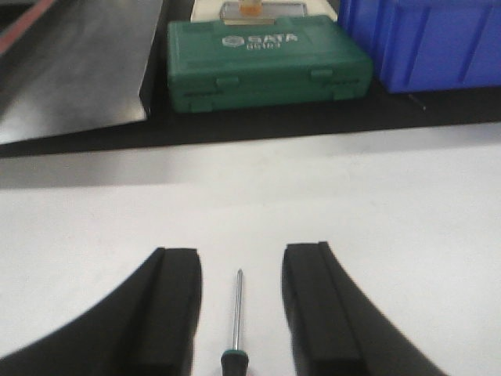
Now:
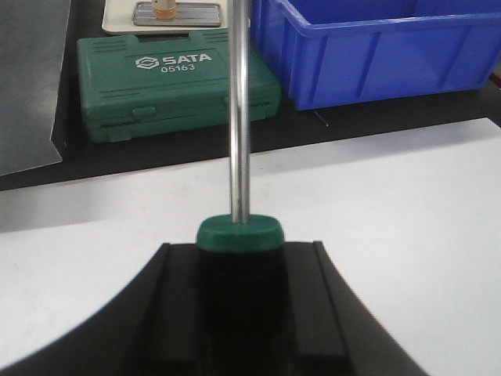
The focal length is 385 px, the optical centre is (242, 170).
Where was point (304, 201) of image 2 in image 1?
[395, 183]
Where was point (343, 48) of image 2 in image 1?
[447, 20]
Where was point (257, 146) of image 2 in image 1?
[342, 126]
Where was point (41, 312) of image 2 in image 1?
[114, 260]
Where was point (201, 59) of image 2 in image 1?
[287, 39]
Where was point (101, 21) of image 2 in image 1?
[189, 16]
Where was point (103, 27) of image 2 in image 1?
[191, 20]
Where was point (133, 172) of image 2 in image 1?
[211, 145]
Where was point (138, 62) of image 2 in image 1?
[224, 40]
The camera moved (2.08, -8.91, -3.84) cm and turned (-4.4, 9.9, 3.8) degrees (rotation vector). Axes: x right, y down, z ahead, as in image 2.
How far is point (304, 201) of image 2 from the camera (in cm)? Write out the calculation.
In image 1: (395, 183)
Lens distortion: small
Without the rotation = (395, 183) rotated by (4.4, -9.9, -3.8) degrees = (322, 146)
Parallax in y = 146 - 201 = -55 px
Pixels from centre = 146 - 170 = -24 px
Depth = (focal length * move down - pixels from centre * move ahead) / parallax = (385 * (-8.91) - (-24) * (-3.84)) / (-55) = (-3430.35 - 92.16) / (-55) = -3522.51 / (-55) = 64.0 cm
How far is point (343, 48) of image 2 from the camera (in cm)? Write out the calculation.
In image 1: (447, 20)
Lens distortion: small
Without the rotation = (447, 20) rotated by (4.4, -9.9, -3.8) degrees = (363, -14)
Parallax in y = -14 - 48 = -62 px
Pixels from centre = -14 - 170 = -184 px
Depth = (focal length * move down - pixels from centre * move ahead) / parallax = (385 * (-8.91) - (-184) * (-3.84)) / (-62) = (-3430.35 - 706.56) / (-62) = -4136.91 / (-62) = 66.7 cm
